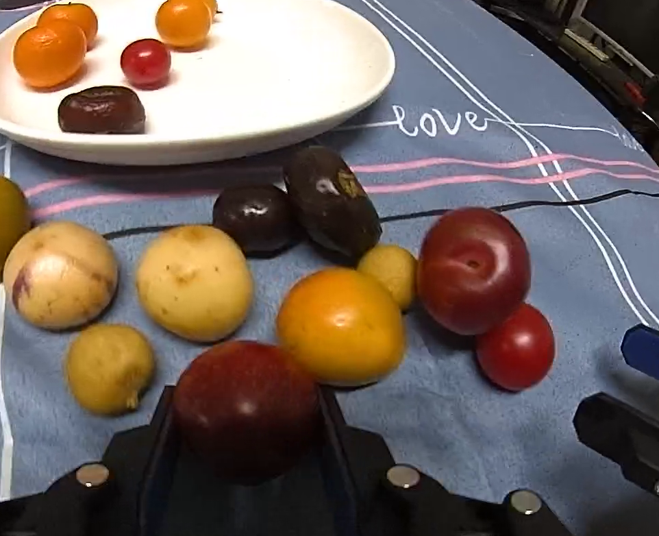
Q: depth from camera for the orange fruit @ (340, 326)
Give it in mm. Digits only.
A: 117
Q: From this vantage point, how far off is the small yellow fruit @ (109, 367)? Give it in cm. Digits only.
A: 10.3
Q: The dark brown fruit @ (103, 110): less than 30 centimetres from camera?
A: Yep.
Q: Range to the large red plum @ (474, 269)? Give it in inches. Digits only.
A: 4.8
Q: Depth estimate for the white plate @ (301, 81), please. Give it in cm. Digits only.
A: 23.8
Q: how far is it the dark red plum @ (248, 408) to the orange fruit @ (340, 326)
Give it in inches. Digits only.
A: 1.4
